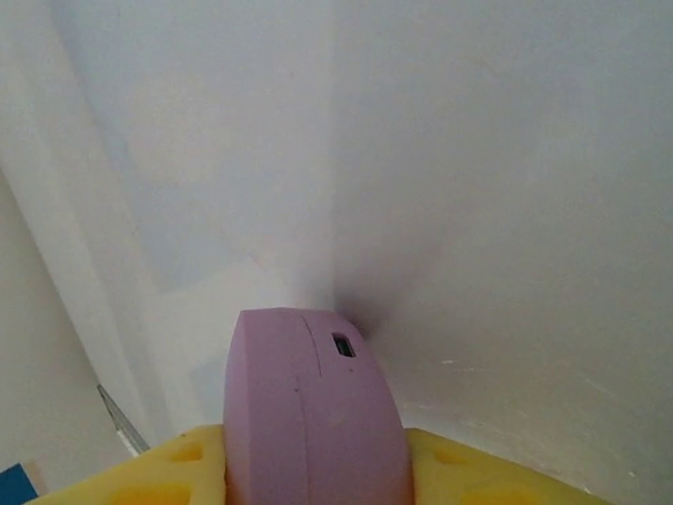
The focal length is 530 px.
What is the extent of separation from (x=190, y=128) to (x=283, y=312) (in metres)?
0.064

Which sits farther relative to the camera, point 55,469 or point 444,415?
point 55,469

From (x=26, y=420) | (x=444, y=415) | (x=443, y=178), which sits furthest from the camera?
(x=26, y=420)

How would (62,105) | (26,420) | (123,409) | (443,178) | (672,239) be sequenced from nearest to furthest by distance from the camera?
(672,239) → (443,178) → (62,105) → (123,409) → (26,420)

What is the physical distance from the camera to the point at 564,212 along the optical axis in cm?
6.3

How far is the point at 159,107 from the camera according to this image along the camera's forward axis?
5.84 inches

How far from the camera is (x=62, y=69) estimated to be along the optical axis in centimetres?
21.5

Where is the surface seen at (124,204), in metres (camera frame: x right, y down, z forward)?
(-0.089, -0.020, 0.220)

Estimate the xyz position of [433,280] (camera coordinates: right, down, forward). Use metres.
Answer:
(0.016, 0.004, 0.086)

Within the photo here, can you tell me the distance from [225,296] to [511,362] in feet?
0.348

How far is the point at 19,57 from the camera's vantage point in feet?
0.895

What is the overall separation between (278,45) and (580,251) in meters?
0.061

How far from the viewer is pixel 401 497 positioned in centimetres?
7.3

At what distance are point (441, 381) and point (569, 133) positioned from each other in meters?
0.051

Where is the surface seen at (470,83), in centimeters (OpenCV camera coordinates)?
(1.6, -2.1, 6.7)

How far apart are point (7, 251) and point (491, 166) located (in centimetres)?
70.9

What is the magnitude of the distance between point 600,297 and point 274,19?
0.068 m

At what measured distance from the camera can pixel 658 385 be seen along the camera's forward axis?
6.2cm

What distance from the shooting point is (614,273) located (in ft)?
0.201

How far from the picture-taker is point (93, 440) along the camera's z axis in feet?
2.367

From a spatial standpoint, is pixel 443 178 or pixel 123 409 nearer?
pixel 443 178

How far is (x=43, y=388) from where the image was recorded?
67.4cm

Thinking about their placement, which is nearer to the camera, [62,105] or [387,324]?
[387,324]
